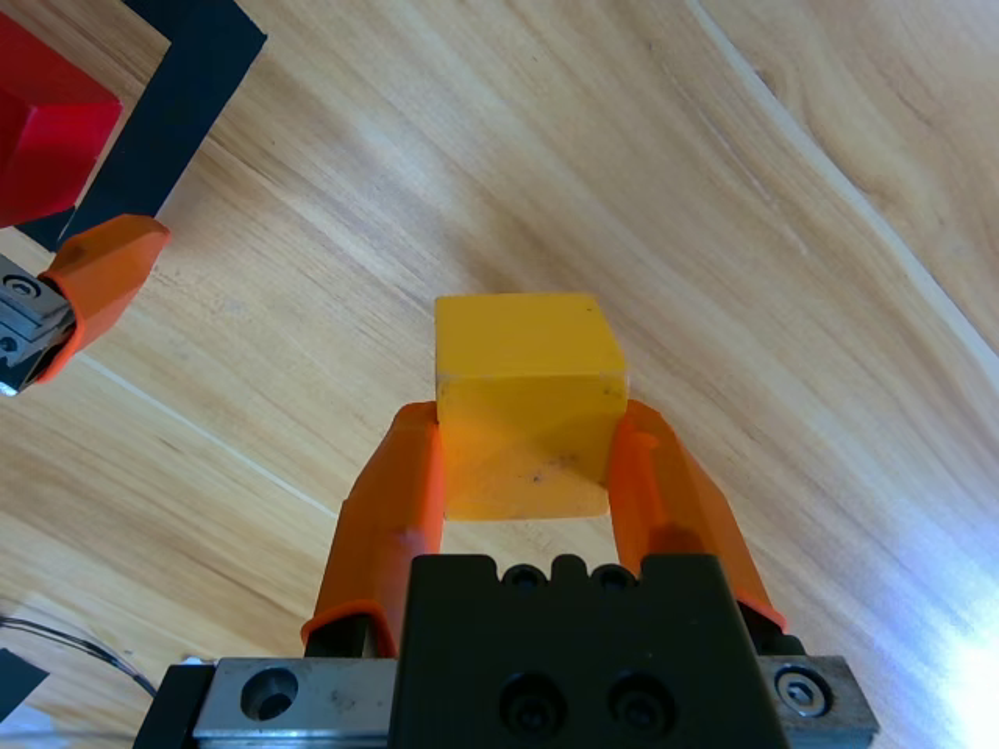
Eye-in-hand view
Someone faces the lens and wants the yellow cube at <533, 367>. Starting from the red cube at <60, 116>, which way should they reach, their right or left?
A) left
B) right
A
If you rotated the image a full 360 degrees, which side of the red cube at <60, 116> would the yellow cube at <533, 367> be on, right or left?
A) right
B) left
A
